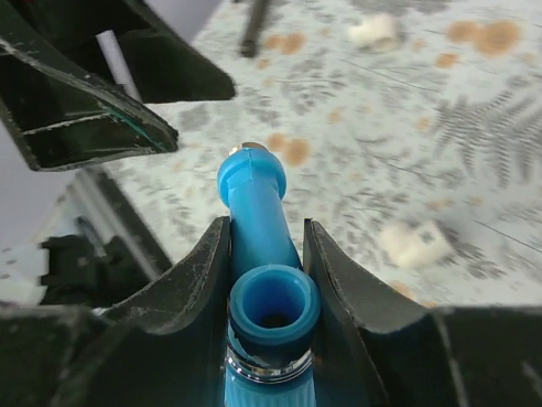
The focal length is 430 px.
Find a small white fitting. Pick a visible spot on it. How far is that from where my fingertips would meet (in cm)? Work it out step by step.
Where the fingertips would meet: pixel (269, 231), depth ≈ 14.9 cm
Small white fitting: pixel (377, 32), depth ≈ 52.3 cm
Ahead = object depth - fingertip depth = 52.3 - 14.9 = 37.4 cm
Right of the fingertips ≈ 12.6 cm
Down from the fingertips ≈ -19.7 cm
Distance = √(ahead² + right² + down²) = √(37.4² + 12.6² + (-19.7)²) = 44.1 cm
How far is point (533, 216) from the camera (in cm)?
39.3
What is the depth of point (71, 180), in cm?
84.4
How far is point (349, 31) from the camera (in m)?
0.541
